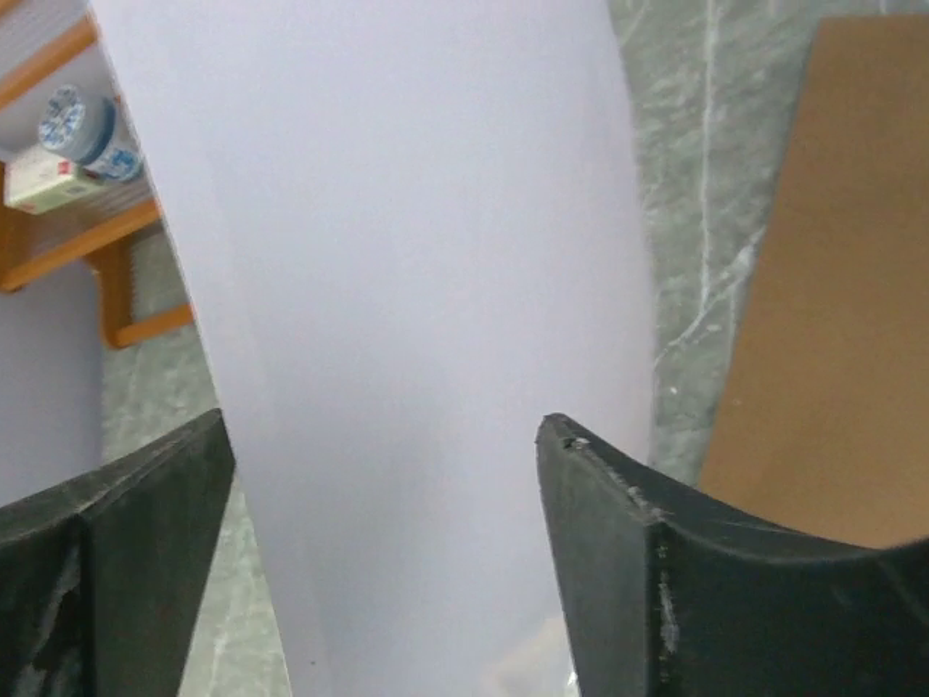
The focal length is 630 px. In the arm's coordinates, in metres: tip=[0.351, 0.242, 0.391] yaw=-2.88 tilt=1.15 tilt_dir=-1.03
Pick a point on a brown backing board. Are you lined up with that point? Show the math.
Brown backing board: at (862, 450)
Where the gripper would land if lowered straight down: (672, 459)
Offset right in the picture ≈ 0.117 m
Offset up in the picture ≈ 0.004 m
Picture right, in the arm's axes = (cos(yaw), sin(yaw)) = (cos(-2.88), sin(-2.88)) = (-0.966, -0.259)
Picture up, in the arm's axes = (-sin(yaw), cos(yaw)) = (0.259, -0.966)
Move = offset right × picture right + offset up × picture up = 0.117 × (-0.966, -0.259) + 0.004 × (0.259, -0.966) = (-0.112, -0.034) m
Goal = tip + move = (0.351, 0.242) + (-0.112, -0.034) = (0.239, 0.208) m
Length of the move = √((-0.112)² + (-0.034)²) = 0.117 m
Lined up (within 0.02 m)? 0.117 ≥ 0.02, so no
